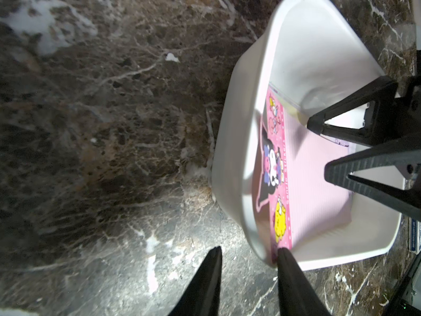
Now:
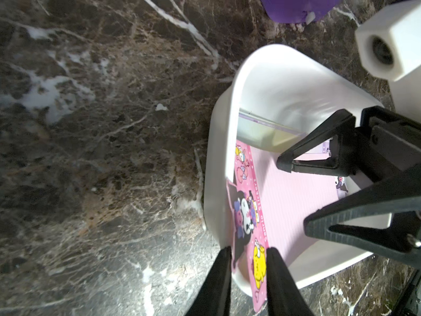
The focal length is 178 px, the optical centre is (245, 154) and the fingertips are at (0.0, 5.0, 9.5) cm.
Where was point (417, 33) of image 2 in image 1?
out of view
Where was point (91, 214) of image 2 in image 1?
[90, 168]
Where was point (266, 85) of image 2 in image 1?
[292, 53]
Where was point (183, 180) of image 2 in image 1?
[193, 143]
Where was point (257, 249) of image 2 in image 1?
[279, 206]
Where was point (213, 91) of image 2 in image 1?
[227, 49]
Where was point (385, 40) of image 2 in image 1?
out of view
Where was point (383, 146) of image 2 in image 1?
out of view
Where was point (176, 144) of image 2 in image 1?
[187, 101]
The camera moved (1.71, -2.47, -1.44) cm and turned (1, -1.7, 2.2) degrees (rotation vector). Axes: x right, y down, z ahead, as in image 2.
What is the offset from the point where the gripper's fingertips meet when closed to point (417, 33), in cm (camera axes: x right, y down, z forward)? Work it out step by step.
In image 1: out of view, so can't triangulate
Depth by eye ~ 8.4 cm
Right of the camera ~ 8.2 cm
Down from the camera ~ -5.4 cm
Offset = (right, down, depth) - fingertips = (8.2, -5.4, 8.4) - (0.0, 5.0, 9.5) = (8.2, -10.4, -1.1) cm
Between the fingers? no
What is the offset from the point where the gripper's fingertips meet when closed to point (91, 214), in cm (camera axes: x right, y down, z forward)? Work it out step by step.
In image 1: (90, 168)
Lens distortion: small, but non-square pixels can throw off triangulation
Depth by eye ~ 11.9 cm
Right of the camera ~ -10.3 cm
Down from the camera ~ 3.7 cm
Offset = (right, down, depth) - fingertips = (-10.3, 3.7, 11.9) - (0.0, 5.0, 9.5) = (-10.3, -1.3, 2.4) cm
Between the fingers? no
